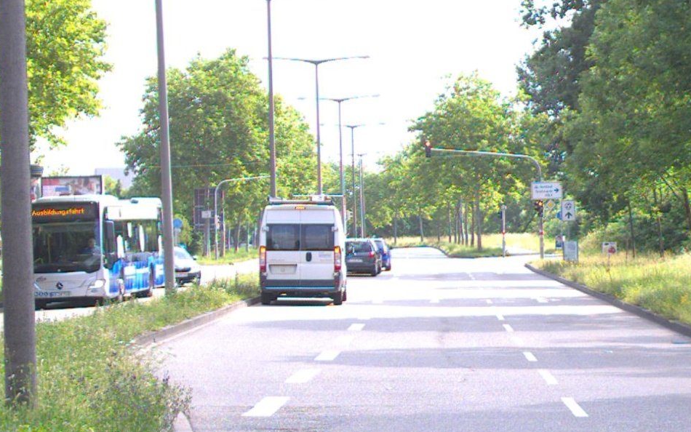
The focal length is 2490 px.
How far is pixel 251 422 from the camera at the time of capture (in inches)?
857

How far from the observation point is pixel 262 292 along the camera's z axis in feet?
199

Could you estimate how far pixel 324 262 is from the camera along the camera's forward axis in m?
62.1

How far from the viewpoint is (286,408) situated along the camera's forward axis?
2375 centimetres

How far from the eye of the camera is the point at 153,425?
16.7m
